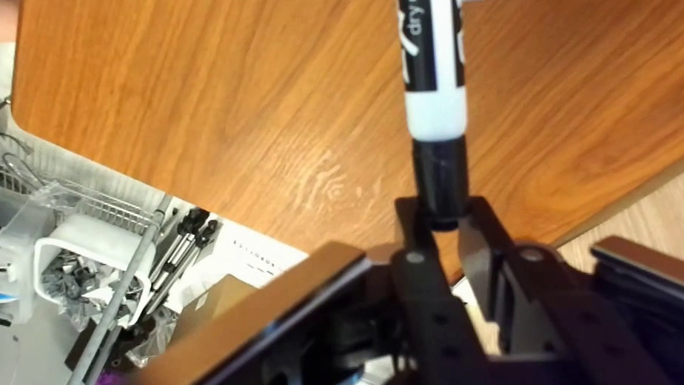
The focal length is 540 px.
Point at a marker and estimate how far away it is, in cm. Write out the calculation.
Pixel: (445, 178)
Endpoints: (402, 65), (463, 61)
Apparent span = sqrt((463 - 402)^2 + (65 - 61)^2) = 61 px
True span ≈ 1.6 cm
Distance from the camera = focal length * true span / apparent span = 540 * 1.6 / 61 = 14.2 cm
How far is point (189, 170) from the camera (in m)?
0.361
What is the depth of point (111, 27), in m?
0.291
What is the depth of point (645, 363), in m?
0.086
